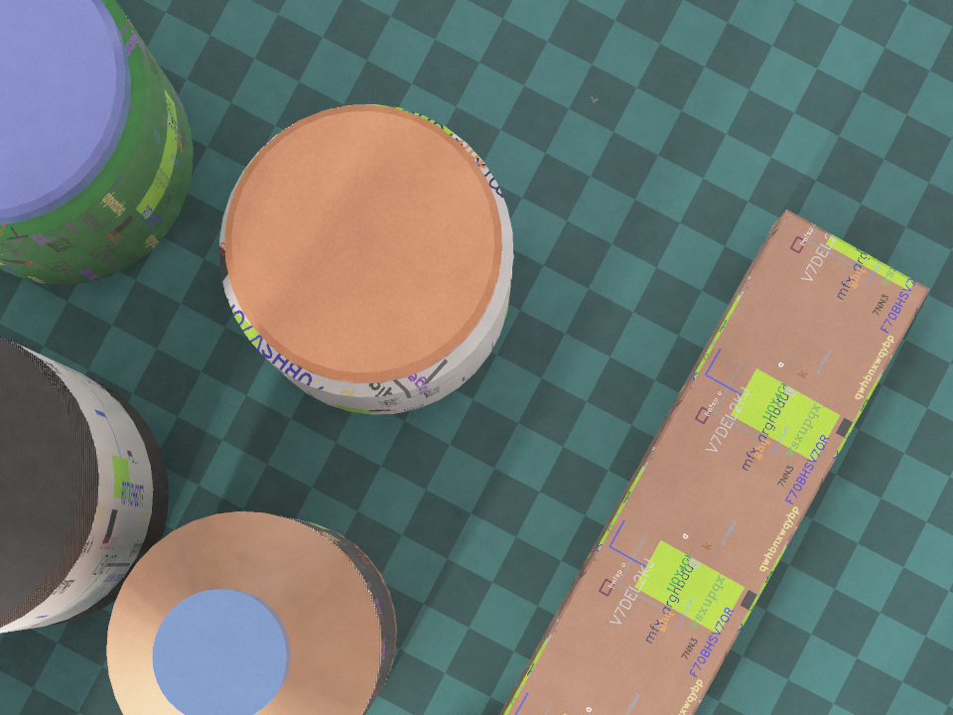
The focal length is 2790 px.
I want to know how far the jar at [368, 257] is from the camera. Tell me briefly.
Looks like 71.4 cm.
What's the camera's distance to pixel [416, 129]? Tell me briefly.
Its depth is about 71.7 cm.
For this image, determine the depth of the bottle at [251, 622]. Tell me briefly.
It's about 62.2 cm away.
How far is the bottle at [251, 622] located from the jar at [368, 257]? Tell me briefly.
I'd say 12.7 cm.
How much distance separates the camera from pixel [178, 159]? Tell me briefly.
About 79.0 cm.
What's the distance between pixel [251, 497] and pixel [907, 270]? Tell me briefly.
Around 20.6 cm, point to point.
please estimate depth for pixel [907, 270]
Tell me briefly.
82.9 cm.
